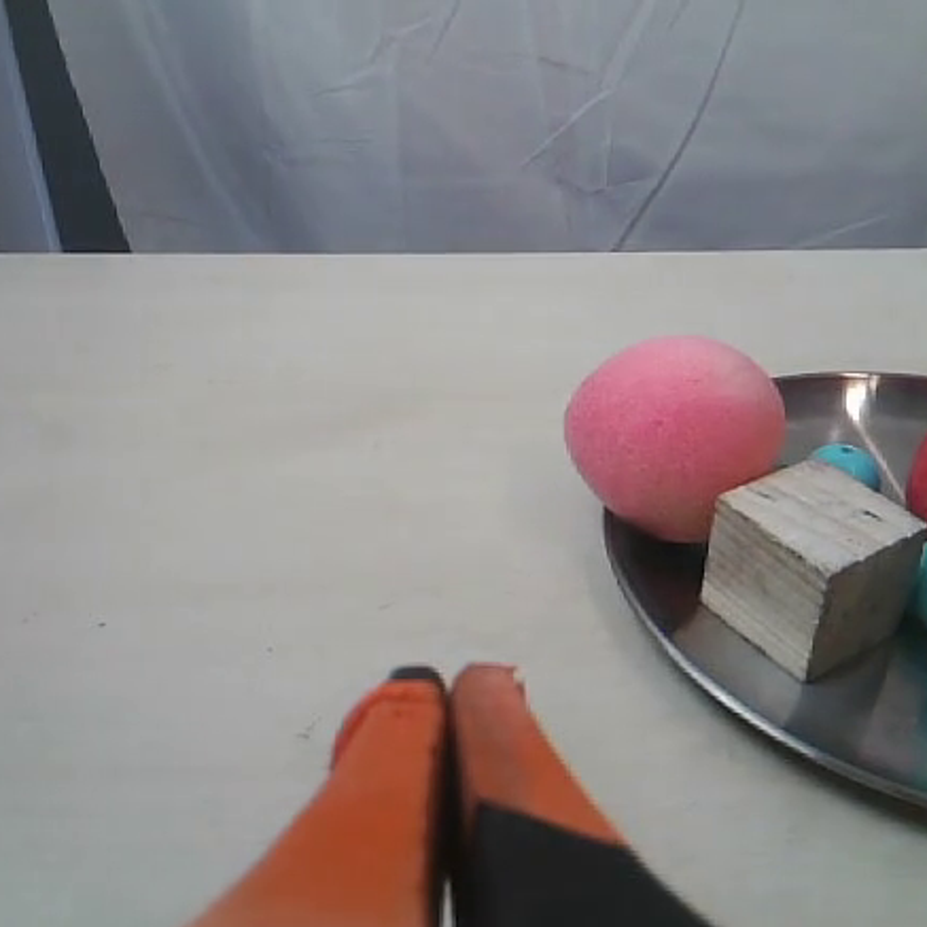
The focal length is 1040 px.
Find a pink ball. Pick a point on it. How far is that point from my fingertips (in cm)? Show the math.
Where the fingertips would meet: pixel (456, 740), depth ≈ 12.0 cm
Pink ball: pixel (679, 423), depth ≈ 37.5 cm
Forward = object depth - fingertip depth = 37.5 - 12.0 = 25.5 cm
Right of the fingertips ≈ 8.4 cm
Down from the fingertips ≈ -4.6 cm
Total distance = √(forward² + right² + down²) = √(25.5² + 8.4² + (-4.6)²) = 27.2 cm
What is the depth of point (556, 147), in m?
0.80
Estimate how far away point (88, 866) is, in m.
0.30
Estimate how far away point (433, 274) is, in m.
0.66
